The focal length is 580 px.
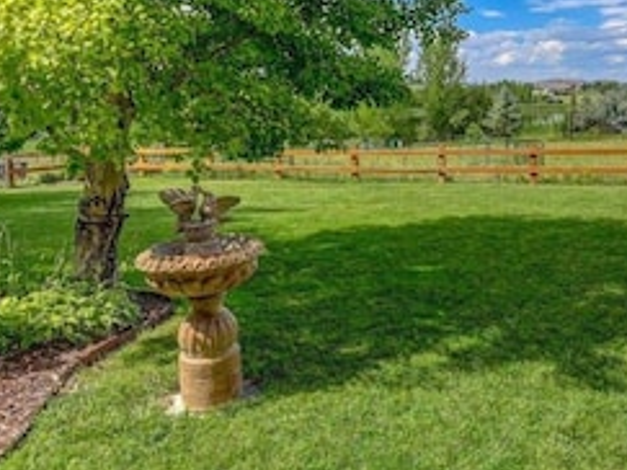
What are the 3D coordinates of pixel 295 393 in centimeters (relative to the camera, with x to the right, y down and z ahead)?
(-1, 93, 390)

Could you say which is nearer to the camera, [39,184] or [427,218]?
[427,218]

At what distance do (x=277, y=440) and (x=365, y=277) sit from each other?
3.29 m

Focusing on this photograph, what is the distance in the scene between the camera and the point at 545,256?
6367mm

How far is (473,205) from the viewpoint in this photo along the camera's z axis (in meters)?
10.7

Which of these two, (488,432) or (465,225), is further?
(465,225)

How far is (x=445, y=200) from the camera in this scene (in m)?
11.6

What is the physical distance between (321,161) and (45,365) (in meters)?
12.0

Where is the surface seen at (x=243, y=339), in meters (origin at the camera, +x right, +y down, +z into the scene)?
(-0.41, 0.75, 4.97)

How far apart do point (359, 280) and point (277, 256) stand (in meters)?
1.69

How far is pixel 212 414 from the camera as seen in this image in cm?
376

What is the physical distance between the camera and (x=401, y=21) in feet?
18.3

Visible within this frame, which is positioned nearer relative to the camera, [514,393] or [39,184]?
[514,393]

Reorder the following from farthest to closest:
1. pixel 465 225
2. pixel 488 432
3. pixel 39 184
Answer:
pixel 39 184
pixel 465 225
pixel 488 432

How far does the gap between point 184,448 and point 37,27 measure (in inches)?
88.3

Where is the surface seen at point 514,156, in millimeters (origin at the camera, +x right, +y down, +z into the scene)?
(5366, -2065, 14076)

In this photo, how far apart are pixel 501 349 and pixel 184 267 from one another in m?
2.21

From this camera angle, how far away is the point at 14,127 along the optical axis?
3502 mm

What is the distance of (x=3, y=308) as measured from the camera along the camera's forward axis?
4.86 m

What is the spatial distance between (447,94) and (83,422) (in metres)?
19.4

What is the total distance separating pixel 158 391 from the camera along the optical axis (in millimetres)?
4160

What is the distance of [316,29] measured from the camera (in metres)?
4.68

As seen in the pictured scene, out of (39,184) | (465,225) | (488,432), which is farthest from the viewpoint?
(39,184)
